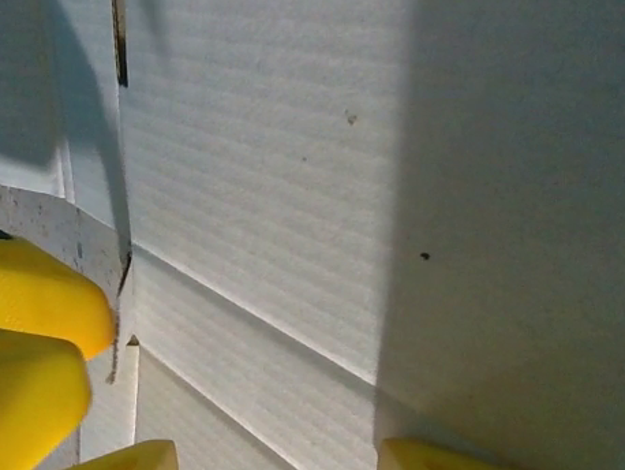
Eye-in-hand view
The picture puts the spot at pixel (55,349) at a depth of 9.0 cm.
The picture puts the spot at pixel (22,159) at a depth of 18.1 cm.
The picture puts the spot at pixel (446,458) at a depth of 8.1 cm.
